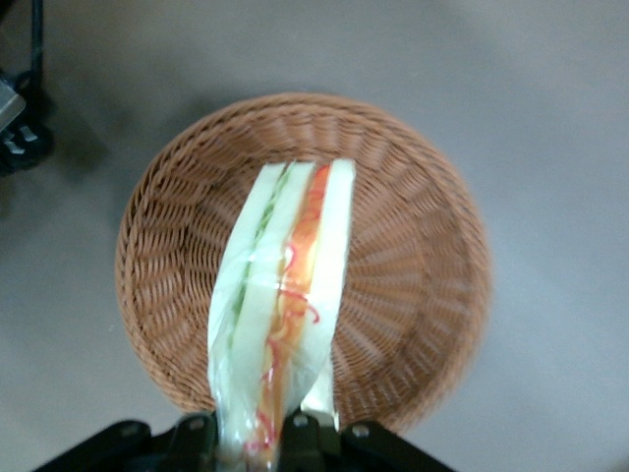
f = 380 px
**how far apart the surface at x=20, y=120 and the basket at pixel x=413, y=294
[a] 72.0 cm
[b] 34.8 cm
[c] 149.0 cm
[d] 16.8 cm**
b

**Check whether the sandwich at pixel x=285, y=294 lies at a greater depth than the surface at x=606, y=118.
[a] Yes
[b] No**
b

**Any idea how far the sandwich at pixel x=285, y=294 is from the surface at x=361, y=360?
[a] 24.3 cm
[b] 16.9 cm**
a

**the depth at the surface at x=361, y=360?
[a] 17.2 cm
[b] 69.8 cm
[c] 34.7 cm**
c

